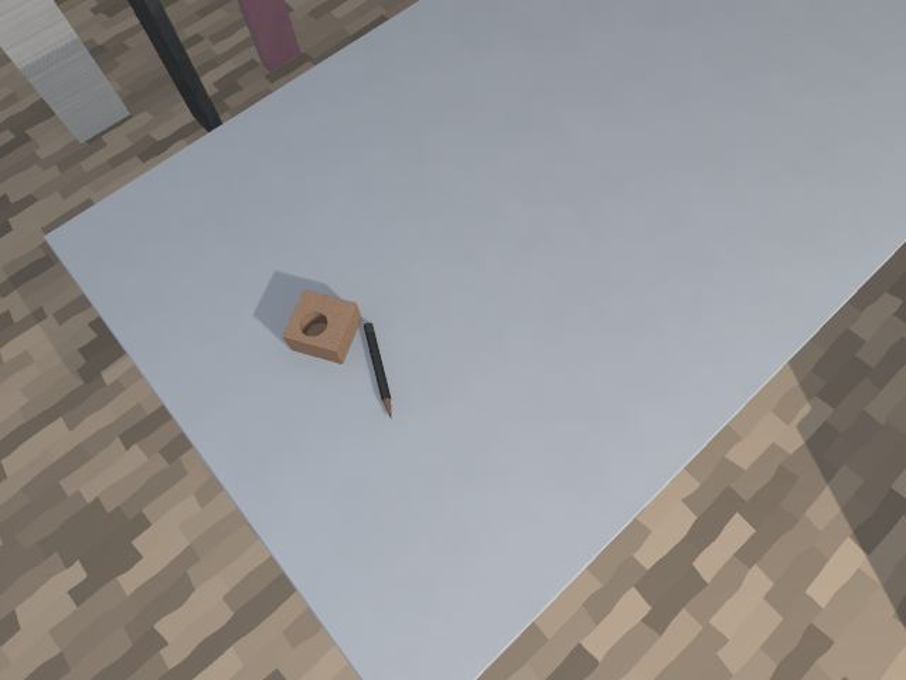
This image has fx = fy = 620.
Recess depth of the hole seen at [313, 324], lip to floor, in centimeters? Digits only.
2.8

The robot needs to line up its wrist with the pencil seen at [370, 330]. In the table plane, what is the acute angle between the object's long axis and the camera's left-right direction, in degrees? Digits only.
74

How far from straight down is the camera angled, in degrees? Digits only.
25

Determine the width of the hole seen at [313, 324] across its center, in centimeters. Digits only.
3.1

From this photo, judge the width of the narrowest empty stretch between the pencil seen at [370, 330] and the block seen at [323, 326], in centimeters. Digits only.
0.7

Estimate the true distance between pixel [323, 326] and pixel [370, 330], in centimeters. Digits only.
5.5

